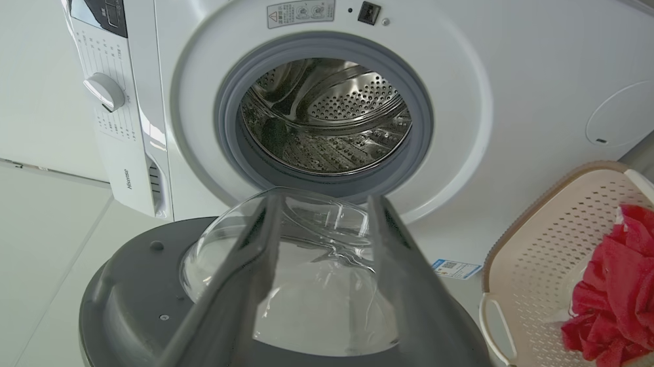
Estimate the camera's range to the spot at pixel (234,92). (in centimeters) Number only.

45.8

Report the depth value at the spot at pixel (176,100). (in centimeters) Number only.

47.0

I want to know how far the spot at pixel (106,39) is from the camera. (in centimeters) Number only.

40.8

